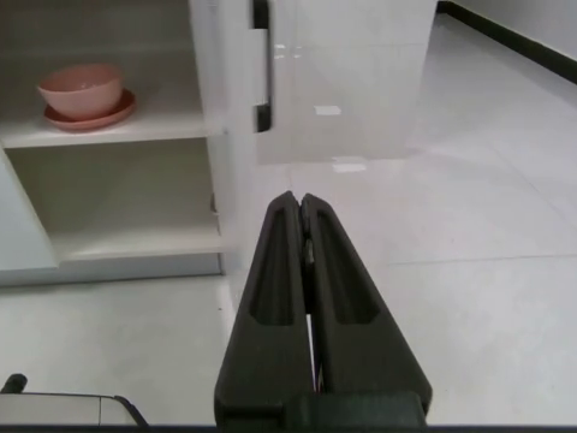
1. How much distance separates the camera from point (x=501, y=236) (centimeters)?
107.7 centimeters
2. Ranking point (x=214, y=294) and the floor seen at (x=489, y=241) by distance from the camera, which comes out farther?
The floor seen at (x=489, y=241)
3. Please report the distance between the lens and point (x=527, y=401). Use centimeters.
74.5 centimeters
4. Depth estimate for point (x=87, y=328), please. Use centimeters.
83.6 centimeters
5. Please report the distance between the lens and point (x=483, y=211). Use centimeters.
115.6 centimeters
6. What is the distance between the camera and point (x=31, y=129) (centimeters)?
70.0 centimeters
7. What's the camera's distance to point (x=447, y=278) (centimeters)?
96.5 centimeters
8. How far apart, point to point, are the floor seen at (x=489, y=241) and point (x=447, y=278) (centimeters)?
20.1 centimeters
